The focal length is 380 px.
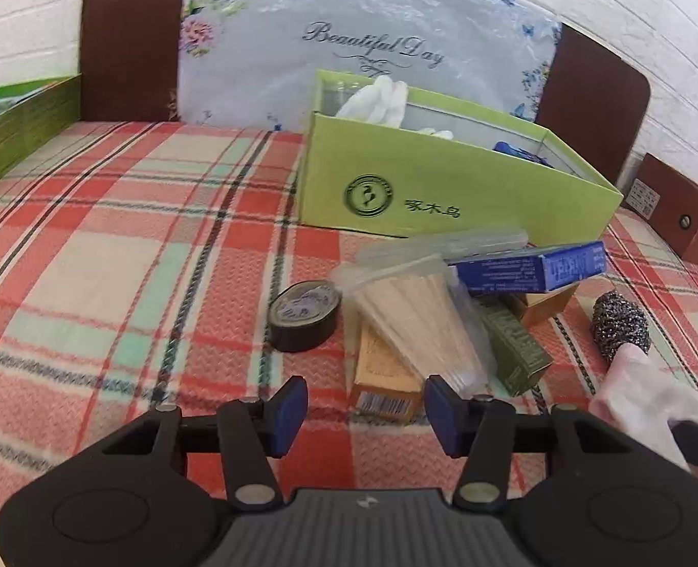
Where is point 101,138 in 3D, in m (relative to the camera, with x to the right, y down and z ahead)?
(-0.296, -0.172, 0.359)

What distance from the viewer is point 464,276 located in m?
0.208

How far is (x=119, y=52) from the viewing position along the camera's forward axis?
36.4cm

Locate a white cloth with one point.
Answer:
[649, 400]

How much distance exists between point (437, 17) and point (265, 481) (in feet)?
1.606

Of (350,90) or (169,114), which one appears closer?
(350,90)

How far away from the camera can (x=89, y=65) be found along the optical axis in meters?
0.368

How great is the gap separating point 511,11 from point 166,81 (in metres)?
0.451

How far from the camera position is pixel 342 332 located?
20.7 cm

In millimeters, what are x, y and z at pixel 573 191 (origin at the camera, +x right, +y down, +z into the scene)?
(183, -76, 266)

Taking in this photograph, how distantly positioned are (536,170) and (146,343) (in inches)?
11.10

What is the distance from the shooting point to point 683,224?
0.413 meters

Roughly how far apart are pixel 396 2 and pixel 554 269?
1.274ft

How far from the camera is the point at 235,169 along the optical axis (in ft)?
1.101

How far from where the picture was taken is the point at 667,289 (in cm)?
34.7

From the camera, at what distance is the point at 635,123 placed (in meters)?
0.446

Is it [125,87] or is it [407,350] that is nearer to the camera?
[407,350]

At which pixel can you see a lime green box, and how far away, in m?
[454, 174], 0.256 m

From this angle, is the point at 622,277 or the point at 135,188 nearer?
the point at 135,188
